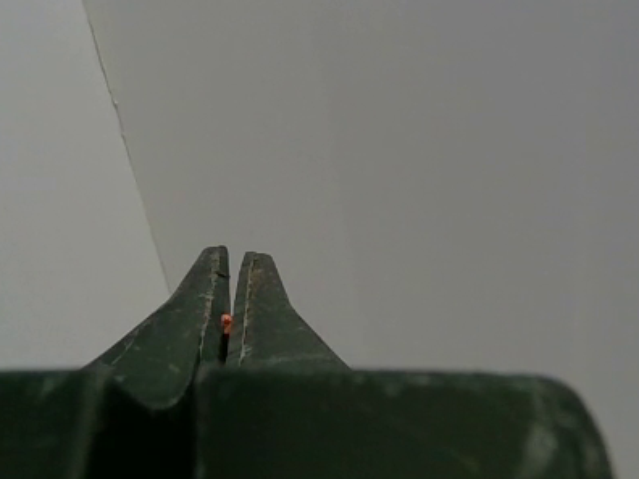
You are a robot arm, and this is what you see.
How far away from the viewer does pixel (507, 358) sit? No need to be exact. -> about 22 inches
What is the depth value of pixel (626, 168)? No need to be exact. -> about 18 inches
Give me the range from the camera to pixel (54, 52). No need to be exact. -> about 19 inches
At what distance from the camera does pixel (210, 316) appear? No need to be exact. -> about 4 inches
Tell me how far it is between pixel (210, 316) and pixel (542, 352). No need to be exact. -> about 19 inches
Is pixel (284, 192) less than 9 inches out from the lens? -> no
